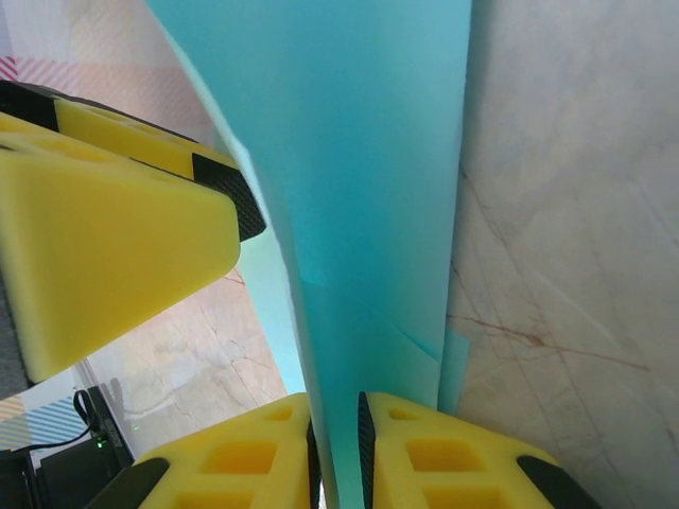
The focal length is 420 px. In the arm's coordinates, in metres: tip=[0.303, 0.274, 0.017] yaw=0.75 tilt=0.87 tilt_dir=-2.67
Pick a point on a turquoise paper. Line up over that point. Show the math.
Turquoise paper: at (337, 94)
Spot straight below the gripper: (363, 400)
Gap right in the image ≈ -0.007 m
Gap up in the image ≈ 0.068 m
Image right, in the arm's axes = (cos(yaw), sin(yaw)) = (cos(0.75), sin(0.75)) = (0.732, 0.682)
Image up, in the arm's axes = (-sin(yaw), cos(yaw)) = (-0.682, 0.732)
Move = gap right * image right + gap up * image up = -0.007 * (0.732, 0.682) + 0.068 * (-0.682, 0.732) = (-0.052, 0.045) m
Target = tip + move = (0.303, 0.274) + (-0.052, 0.045) = (0.251, 0.319) m
Length of the move = sqrt((-0.052)^2 + 0.045^2) = 0.069 m
Lined up before moving (within 0.02 m)? 0.069 >= 0.02, so no
